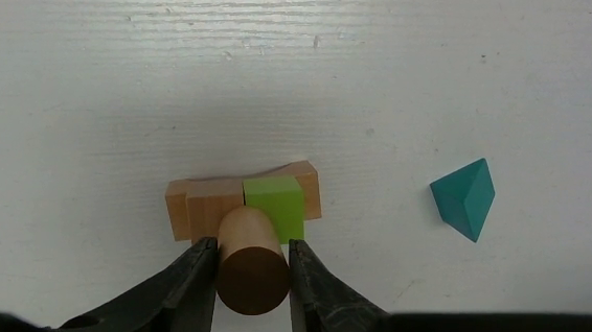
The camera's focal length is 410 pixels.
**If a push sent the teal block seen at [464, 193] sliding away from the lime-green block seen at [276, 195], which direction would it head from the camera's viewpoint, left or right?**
Right.

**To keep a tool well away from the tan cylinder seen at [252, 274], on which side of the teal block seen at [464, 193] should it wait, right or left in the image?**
Right.

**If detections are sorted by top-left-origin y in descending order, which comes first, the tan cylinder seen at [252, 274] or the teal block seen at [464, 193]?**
The tan cylinder.

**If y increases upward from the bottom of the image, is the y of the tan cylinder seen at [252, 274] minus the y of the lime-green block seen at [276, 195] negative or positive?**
Negative.

